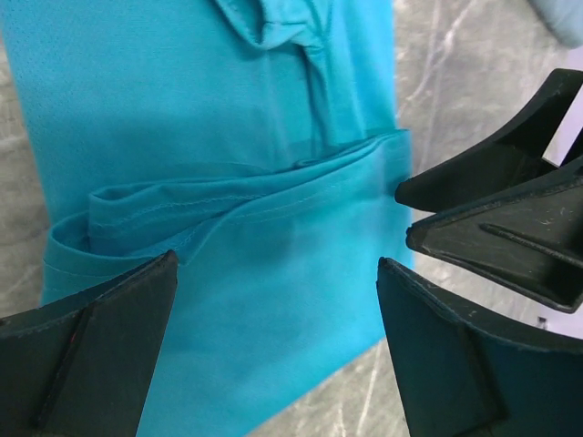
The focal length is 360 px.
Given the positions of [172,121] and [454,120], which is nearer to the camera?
[172,121]

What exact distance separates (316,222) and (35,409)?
159 millimetres

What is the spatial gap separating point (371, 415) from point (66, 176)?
30.7 centimetres

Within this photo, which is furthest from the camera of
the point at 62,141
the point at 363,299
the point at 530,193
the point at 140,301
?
the point at 363,299

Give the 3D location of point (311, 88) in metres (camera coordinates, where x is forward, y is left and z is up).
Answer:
(0.201, -0.012, 0.075)

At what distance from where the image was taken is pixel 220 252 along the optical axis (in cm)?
17.5

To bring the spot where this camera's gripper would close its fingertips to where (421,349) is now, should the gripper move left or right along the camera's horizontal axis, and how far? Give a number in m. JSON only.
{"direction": "right", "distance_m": 0.042}

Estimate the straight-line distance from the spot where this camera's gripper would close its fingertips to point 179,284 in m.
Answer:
0.049

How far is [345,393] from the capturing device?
0.286 metres

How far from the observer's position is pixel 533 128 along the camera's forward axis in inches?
8.12

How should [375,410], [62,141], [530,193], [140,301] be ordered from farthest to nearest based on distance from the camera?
[375,410] > [530,193] > [62,141] > [140,301]

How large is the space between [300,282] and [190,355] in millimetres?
72

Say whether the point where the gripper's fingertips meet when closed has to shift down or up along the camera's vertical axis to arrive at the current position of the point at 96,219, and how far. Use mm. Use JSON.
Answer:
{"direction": "up", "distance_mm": 18}

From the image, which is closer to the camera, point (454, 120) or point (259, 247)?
point (259, 247)

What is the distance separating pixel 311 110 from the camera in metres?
0.205

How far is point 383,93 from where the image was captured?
0.782 feet

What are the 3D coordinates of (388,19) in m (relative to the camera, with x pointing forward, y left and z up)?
(0.237, -0.066, 0.135)

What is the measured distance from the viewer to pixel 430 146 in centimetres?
31.5

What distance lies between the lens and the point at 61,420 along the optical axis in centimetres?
7.7

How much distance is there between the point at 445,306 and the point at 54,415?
9.3 cm

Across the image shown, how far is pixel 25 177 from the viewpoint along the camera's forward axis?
0.439 feet

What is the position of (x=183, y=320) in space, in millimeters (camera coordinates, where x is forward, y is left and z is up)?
(167, 50, -47)

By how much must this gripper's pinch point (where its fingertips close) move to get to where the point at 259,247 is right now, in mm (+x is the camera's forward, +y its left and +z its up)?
(39, 10, 4)

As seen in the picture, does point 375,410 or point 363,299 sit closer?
point 363,299

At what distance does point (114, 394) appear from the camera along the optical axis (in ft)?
0.320

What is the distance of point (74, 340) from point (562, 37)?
25.23 inches

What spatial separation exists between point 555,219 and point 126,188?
0.187 metres
